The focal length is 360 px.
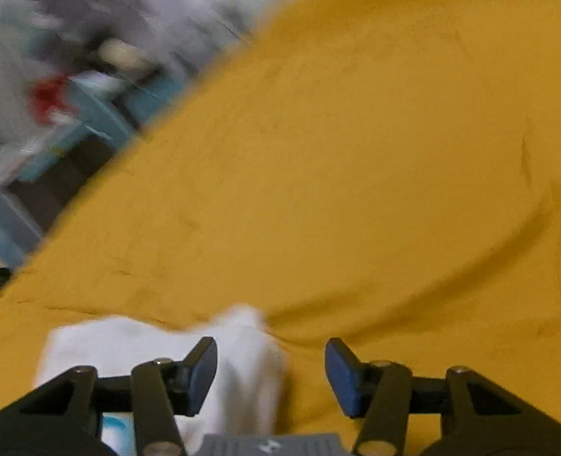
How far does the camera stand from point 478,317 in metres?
0.17

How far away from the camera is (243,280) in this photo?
28.2 cm

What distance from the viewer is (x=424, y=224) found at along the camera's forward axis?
23.8cm

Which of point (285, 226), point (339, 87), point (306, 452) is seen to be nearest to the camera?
point (306, 452)

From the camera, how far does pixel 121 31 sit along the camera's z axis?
6.402 feet

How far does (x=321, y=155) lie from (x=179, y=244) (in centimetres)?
17.7

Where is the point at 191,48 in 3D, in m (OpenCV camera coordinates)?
(-0.428, -0.896, 1.633)

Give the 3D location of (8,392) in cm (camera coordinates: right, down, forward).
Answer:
(-30.3, 17.5, 29.6)

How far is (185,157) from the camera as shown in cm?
60.2

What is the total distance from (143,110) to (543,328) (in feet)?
7.20

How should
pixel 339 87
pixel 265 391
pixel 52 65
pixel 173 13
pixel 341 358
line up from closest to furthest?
pixel 341 358, pixel 265 391, pixel 339 87, pixel 173 13, pixel 52 65

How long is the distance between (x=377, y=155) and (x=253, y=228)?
135 millimetres

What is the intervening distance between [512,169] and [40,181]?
114.29 inches

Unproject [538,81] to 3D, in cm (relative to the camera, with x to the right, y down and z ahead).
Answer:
(28.9, -17.2, 31.5)

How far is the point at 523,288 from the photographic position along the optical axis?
0.543 feet

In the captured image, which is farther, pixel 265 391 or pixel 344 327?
pixel 344 327

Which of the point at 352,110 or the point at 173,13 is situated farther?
the point at 173,13

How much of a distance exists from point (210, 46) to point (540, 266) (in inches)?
73.61

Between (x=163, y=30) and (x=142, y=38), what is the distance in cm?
22.0

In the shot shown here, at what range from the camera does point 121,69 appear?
1789mm

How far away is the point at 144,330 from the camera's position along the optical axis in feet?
0.80

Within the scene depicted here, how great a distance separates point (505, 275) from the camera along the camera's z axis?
177mm

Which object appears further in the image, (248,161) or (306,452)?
(248,161)
